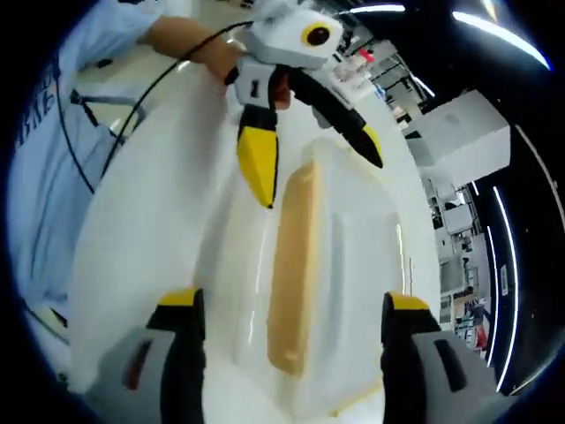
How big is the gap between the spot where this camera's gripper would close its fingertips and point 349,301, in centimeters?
11.3

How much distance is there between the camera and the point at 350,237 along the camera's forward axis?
0.251 meters

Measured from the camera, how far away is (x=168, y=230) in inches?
4.41

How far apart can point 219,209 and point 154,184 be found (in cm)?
6.0

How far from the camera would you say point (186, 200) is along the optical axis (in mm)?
129

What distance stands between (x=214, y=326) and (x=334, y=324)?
0.133 m

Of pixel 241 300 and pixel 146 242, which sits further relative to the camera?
pixel 241 300

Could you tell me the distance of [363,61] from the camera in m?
0.480

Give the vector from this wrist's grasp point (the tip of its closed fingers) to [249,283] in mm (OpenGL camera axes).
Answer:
(-47, -1, -12)

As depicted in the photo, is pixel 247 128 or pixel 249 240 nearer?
pixel 247 128

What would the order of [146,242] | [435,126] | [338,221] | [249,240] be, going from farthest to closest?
[435,126], [338,221], [249,240], [146,242]

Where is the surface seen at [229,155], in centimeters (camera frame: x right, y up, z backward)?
(-6.2, 5.7, -16.8)

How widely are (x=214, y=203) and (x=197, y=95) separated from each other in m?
0.137

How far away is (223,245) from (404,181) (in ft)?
2.400

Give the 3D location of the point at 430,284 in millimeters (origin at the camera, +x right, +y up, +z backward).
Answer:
(527, -272, -531)

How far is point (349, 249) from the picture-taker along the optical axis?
0.790ft

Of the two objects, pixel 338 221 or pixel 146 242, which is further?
pixel 338 221

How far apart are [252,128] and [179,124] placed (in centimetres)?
9.4

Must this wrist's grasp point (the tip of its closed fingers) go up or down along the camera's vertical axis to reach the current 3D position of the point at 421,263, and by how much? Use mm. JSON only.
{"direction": "down", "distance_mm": 107}

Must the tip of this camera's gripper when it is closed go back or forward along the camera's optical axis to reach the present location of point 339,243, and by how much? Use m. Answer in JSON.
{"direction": "forward", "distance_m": 0.103}

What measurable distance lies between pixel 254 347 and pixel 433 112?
3835mm

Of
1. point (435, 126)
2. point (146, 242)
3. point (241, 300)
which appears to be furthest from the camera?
point (435, 126)

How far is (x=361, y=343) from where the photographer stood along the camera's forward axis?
19.7cm

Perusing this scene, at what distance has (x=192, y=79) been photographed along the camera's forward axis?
0.163 m

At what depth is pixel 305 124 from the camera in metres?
0.283

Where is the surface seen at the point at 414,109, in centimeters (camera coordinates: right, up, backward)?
(242.2, 208.0, -268.4)

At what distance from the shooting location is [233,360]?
105mm
